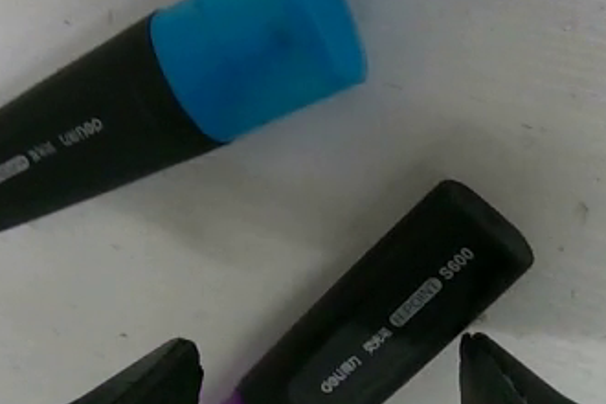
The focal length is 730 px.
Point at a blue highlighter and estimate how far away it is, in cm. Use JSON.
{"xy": [263, 41], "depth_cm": 12.3}
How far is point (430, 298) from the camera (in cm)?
14.5
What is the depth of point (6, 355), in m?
0.21
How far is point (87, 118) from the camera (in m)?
0.14
